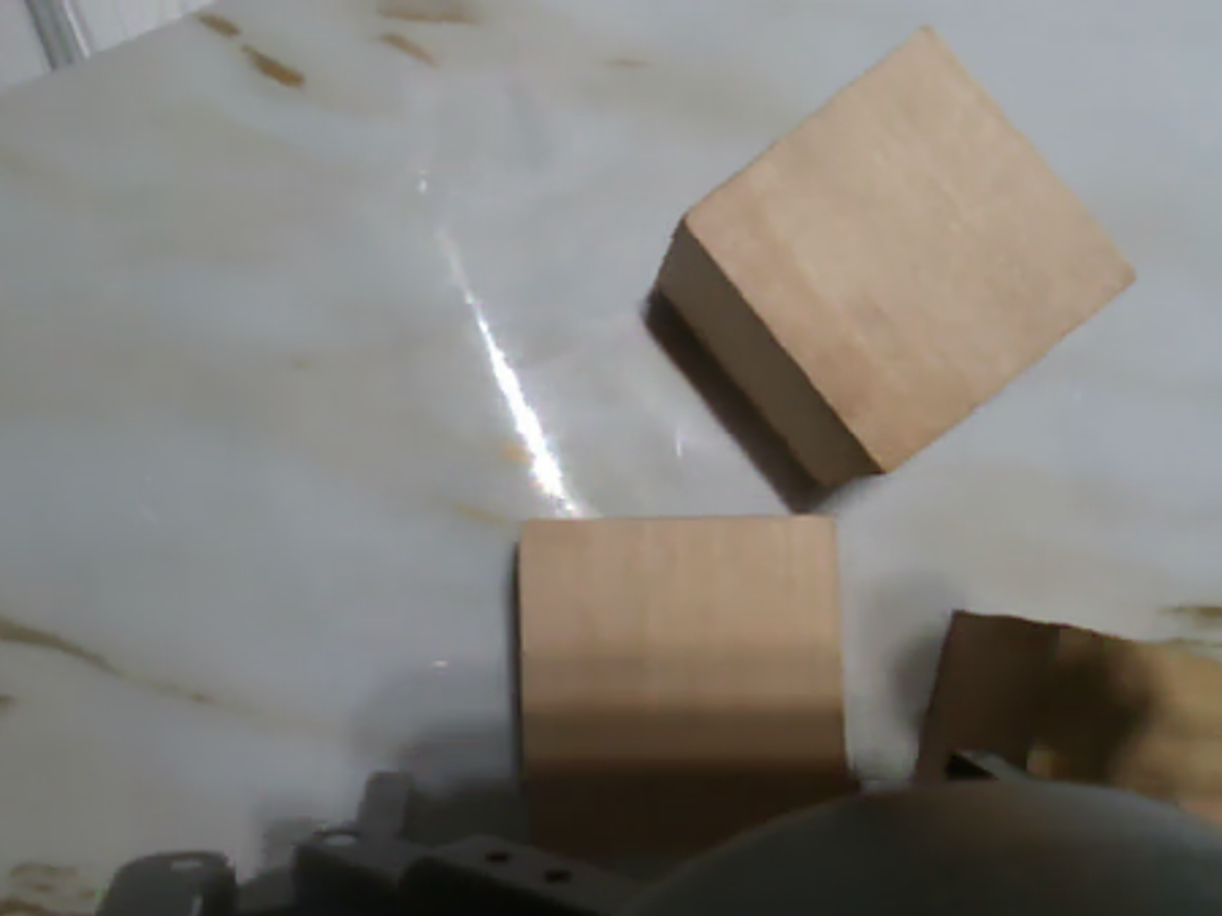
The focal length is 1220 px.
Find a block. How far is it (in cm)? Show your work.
Location: (895, 258)
Edge pixels: (740, 385), (1032, 147)
Apparent span = √((1032 − 740)² + (385 − 147)²) = 377 px
Actual span ≈ 7.2 cm
Depth = focal length × actual span ÷ apparent span = 1220 × 7.2 ÷ 377 = 23.3 cm
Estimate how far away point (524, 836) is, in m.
0.278
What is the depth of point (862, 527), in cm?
28.0
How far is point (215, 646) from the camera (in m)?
0.285
